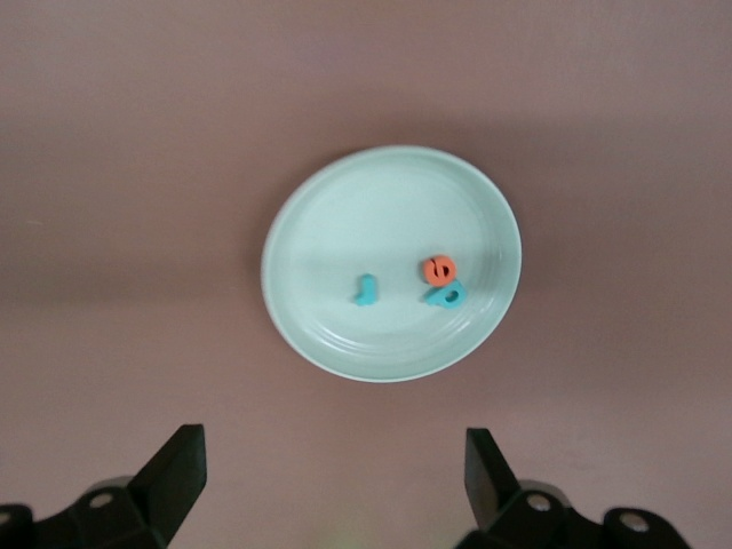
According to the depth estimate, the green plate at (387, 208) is thirty-four centimetres from the camera.
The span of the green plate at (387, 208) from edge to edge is twenty centimetres.
